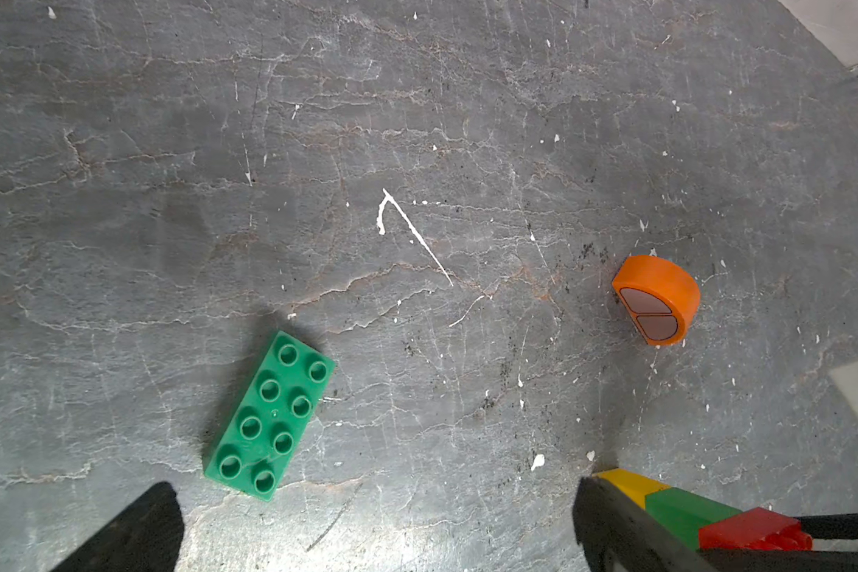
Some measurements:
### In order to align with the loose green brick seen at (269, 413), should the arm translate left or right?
left

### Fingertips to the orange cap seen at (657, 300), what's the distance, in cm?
29.0

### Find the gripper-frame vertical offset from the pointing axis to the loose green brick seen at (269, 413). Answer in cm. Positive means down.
4.4

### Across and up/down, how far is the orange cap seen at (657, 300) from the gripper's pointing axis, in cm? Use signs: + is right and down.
[20.3, 6.1]

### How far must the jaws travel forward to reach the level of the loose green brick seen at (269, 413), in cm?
7.4

